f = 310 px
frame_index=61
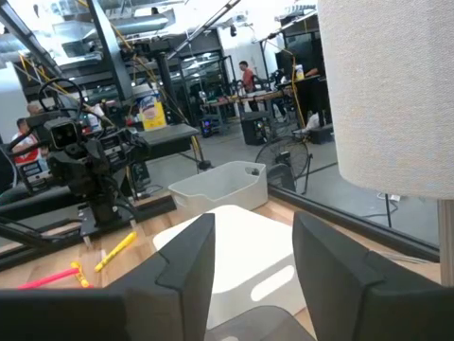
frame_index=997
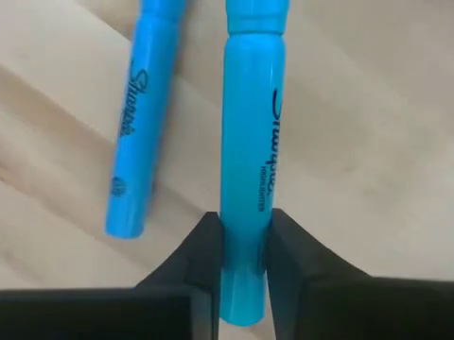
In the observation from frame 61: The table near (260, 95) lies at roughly 5.16 meters from the camera.
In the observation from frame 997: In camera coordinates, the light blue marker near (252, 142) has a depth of 0.09 meters.
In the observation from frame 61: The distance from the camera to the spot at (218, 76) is 5.37 meters.
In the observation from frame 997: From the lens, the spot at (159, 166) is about 0.14 meters away.
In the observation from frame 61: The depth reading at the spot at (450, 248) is 0.25 meters.
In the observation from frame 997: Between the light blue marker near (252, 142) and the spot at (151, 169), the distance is 0.06 meters.
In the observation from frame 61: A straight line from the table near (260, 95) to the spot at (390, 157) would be 5.14 meters long.
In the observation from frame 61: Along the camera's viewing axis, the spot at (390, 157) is 0.20 meters out.
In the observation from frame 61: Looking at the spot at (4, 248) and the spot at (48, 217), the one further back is the spot at (48, 217).
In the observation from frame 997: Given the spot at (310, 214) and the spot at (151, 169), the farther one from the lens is the spot at (310, 214).
